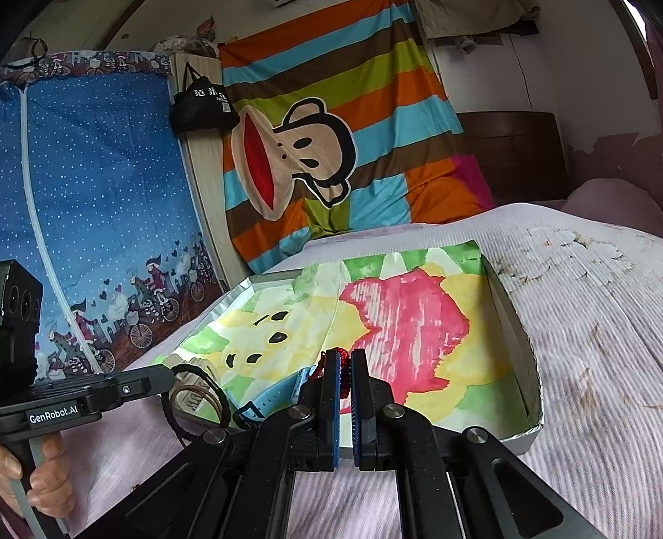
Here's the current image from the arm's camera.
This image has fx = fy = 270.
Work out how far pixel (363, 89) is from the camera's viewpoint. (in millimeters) 1280
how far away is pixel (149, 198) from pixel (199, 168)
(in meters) 0.404
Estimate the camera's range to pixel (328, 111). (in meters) 1.363
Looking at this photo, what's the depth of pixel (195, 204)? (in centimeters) 121.2
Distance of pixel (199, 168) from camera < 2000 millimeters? yes
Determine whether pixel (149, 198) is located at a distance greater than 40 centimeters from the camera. yes
